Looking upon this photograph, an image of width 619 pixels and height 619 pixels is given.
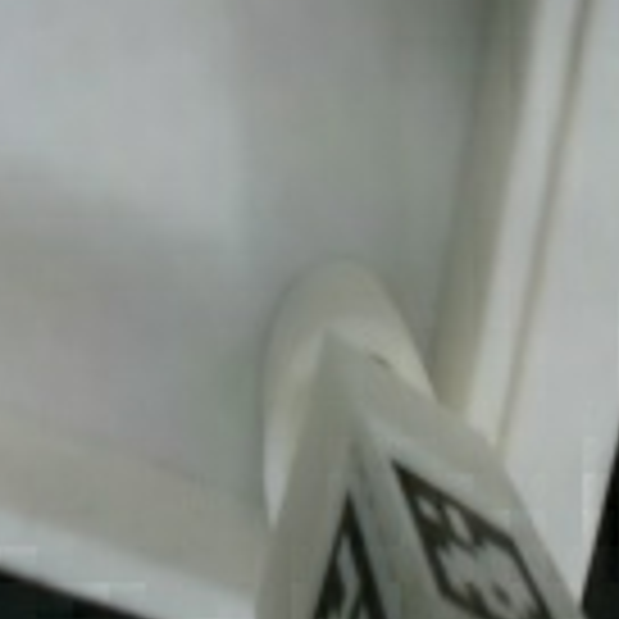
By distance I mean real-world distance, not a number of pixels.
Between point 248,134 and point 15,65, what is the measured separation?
0.154 feet

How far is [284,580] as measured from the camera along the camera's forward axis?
0.10 meters

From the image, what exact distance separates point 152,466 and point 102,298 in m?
0.02

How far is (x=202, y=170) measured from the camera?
154 millimetres

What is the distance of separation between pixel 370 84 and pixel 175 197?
1.72 inches

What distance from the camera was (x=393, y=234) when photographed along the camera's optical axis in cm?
15.7

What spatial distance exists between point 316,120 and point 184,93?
0.090 feet

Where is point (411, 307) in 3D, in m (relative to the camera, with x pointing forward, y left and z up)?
(0.160, -0.023, 0.000)

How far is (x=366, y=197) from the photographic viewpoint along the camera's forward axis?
0.512 feet

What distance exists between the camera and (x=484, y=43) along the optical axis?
15.2 centimetres

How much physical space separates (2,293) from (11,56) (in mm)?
28

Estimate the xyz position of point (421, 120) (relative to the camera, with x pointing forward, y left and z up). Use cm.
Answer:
(15.4, -2.4, 2.3)

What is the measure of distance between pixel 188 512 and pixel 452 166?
7.2 centimetres

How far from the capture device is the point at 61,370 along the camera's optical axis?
0.16 metres

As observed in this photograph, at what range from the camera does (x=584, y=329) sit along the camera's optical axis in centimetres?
14.3

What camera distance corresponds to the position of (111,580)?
0.507 feet

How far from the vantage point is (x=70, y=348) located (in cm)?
15.8

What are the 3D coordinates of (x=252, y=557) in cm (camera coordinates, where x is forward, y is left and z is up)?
(15.8, 1.3, -3.1)
